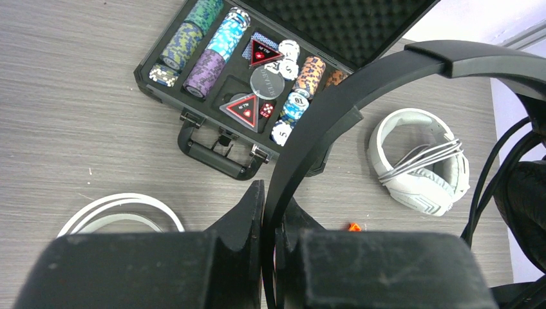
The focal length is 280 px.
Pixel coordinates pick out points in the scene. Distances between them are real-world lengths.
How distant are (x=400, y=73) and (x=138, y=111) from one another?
0.457 meters

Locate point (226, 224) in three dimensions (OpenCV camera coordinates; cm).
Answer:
(-1.4, 2.1, 8.5)

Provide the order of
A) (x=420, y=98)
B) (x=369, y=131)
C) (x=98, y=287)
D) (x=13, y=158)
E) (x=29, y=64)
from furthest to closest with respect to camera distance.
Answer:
(x=420, y=98) → (x=369, y=131) → (x=29, y=64) → (x=13, y=158) → (x=98, y=287)

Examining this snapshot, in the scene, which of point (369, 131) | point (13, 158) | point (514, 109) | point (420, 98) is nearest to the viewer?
point (13, 158)

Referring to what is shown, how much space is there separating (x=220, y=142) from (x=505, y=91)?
72.6 centimetres

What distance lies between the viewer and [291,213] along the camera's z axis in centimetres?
9.4

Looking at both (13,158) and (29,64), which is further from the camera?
(29,64)

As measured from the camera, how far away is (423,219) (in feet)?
1.881

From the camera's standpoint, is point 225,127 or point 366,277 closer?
point 366,277

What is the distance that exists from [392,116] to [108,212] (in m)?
0.523

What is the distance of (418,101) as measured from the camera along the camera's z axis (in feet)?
2.058

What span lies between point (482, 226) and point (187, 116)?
2.193ft

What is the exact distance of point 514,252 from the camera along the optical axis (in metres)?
0.626

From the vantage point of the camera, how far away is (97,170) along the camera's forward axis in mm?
418

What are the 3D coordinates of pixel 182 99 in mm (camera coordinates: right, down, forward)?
(-138, -87, 423)

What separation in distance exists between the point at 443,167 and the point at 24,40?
2.384 feet

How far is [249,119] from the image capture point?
0.450 meters

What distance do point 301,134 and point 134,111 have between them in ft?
1.426

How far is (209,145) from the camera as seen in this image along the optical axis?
0.465 metres

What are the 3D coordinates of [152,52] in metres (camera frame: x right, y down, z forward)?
(-0.184, -0.159, 0.424)

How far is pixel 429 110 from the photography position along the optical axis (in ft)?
2.072

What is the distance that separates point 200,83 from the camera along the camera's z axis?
1.373ft

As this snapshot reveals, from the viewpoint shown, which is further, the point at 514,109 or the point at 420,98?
the point at 514,109
